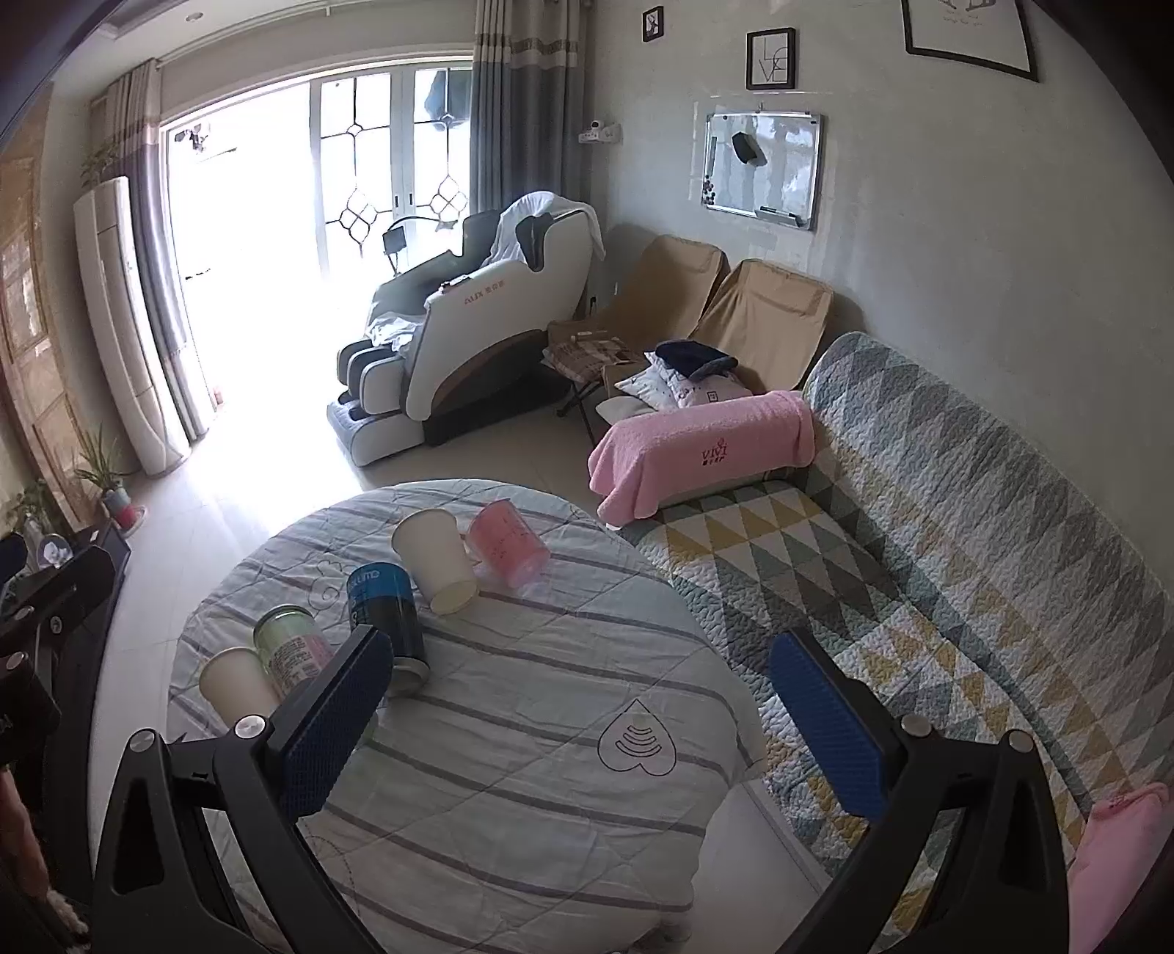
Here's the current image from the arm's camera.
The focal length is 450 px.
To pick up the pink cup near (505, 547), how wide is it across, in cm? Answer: That'd be about 8.5 cm.
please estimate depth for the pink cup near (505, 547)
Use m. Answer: 0.438 m, roughly.
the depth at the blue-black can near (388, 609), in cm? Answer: The camera is 36.0 cm from the blue-black can near (388, 609).
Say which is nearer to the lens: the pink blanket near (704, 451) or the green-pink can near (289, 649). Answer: The green-pink can is in front.
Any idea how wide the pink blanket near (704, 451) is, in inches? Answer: That'd be about 8.5 in.
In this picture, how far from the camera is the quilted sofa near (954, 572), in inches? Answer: Depth: 30.9 in.
